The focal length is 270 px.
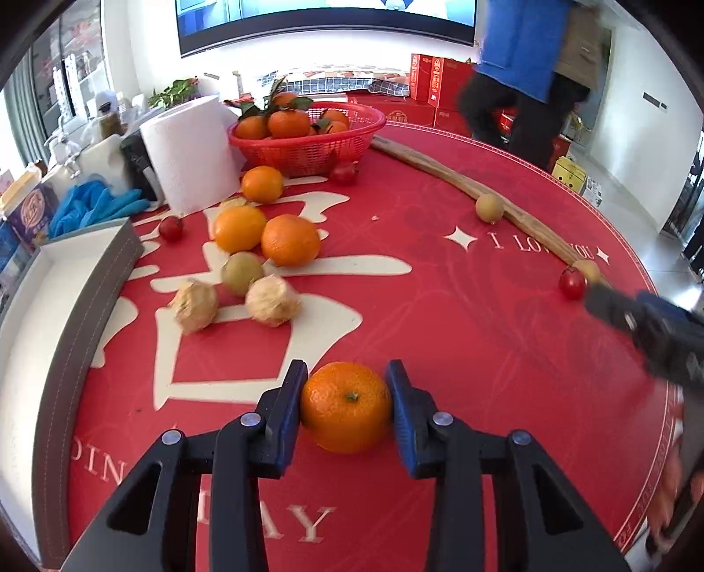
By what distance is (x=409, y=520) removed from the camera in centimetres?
8.6

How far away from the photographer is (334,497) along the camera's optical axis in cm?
9.4

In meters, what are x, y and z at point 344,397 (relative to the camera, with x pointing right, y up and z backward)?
(0.000, -0.035, -0.092)

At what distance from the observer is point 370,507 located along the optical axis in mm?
91

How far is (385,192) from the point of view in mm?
228

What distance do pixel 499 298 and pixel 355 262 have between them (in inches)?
3.90

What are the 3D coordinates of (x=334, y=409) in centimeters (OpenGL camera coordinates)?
(-0.4, -3.8, -9.0)

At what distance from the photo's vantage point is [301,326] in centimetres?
14.7

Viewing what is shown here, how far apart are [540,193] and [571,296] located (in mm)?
182

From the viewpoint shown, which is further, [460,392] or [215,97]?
[215,97]

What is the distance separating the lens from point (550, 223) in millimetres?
216

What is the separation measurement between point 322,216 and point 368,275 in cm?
7.0

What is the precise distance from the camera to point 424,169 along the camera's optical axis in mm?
254

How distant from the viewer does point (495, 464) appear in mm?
61

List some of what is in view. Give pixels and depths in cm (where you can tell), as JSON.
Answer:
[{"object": "green fruit", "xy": [241, 273], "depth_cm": 14.1}, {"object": "paper towel roll", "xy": [189, 149], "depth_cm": 17.4}, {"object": "grey shallow box", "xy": [88, 285]}, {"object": "mandarin", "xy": [346, 406], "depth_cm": 9.0}, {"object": "red tablecloth", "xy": [440, 352], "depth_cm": 13.6}]

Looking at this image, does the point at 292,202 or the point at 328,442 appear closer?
the point at 328,442

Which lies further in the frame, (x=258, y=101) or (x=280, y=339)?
(x=258, y=101)

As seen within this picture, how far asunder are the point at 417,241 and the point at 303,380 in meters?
0.13
